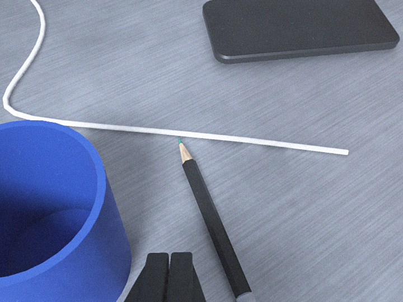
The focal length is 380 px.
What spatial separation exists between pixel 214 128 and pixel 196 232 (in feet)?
0.250

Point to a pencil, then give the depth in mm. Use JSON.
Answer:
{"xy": [216, 229], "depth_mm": 209}

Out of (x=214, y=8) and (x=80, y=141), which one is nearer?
(x=80, y=141)

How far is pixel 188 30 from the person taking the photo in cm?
31.8

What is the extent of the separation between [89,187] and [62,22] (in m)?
0.189

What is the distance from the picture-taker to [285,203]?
0.753ft

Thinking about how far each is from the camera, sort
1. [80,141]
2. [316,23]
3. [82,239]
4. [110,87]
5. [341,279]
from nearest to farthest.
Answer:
[82,239], [80,141], [341,279], [110,87], [316,23]

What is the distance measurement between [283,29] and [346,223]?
16.8cm

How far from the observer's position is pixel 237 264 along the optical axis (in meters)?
0.198

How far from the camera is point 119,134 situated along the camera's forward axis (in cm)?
25.4

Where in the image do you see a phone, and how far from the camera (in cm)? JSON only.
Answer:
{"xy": [295, 28], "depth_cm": 31.1}

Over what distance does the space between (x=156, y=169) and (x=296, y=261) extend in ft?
0.325

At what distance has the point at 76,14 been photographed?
0.324 metres

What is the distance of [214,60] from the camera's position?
29.8 cm

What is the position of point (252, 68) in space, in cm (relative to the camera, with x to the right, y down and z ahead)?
(3.9, -6.5, 29.5)

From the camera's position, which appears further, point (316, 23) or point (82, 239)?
point (316, 23)

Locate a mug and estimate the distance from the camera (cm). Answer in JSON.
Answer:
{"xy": [54, 215], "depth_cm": 21.5}

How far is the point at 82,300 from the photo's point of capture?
0.159 metres

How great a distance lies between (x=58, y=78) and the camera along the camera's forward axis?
0.281 meters

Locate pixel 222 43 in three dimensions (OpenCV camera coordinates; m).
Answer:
(0.016, -0.084, 0.297)
